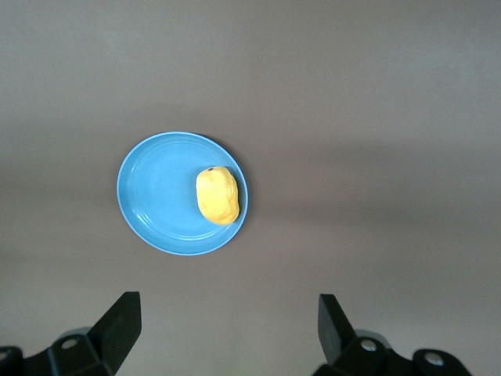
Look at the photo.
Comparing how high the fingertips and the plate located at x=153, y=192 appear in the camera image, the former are lower.
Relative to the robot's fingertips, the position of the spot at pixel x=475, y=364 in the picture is lower.
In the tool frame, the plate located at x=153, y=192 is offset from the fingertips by 0.141 metres left, 0.019 metres up and 0.314 metres forward.
